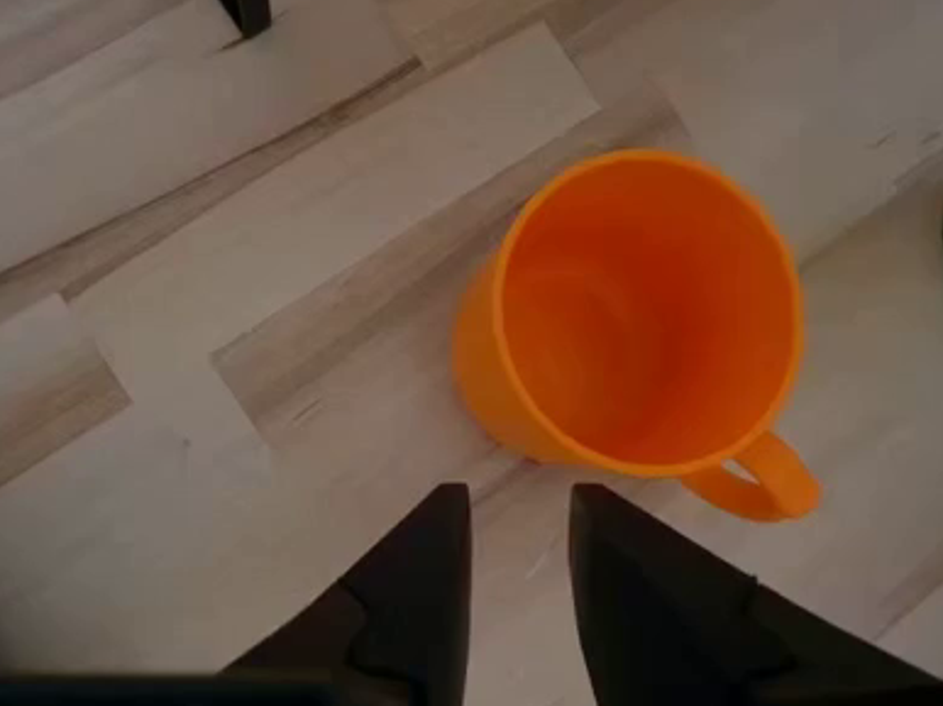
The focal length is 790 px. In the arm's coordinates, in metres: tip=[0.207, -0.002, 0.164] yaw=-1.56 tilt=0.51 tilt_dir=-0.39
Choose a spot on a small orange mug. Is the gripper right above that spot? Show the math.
Small orange mug: at (629, 333)
Spot straight below the gripper: (377, 503)
Error right in the picture ≈ 0.090 m
Error up in the picture ≈ 0.062 m
Picture right, in the arm's axes = (cos(yaw), sin(yaw)) = (cos(-1.56), sin(-1.56)) = (0.011, -1.000)
Picture up, in the arm's axes = (-sin(yaw), cos(yaw)) = (1.000, 0.011)
Move = error right × picture right + error up × picture up = 0.090 × (0.011, -1.000) + 0.062 × (1.000, 0.011) = (0.063, -0.089) m
Goal = tip + move = (0.207, -0.002) + (0.063, -0.089) = (0.270, -0.091) m
Distance to move = √(0.063² + (-0.089)²) = 0.109 m
Lined up (within 0.02 m)? 0.109 ≥ 0.02, so no
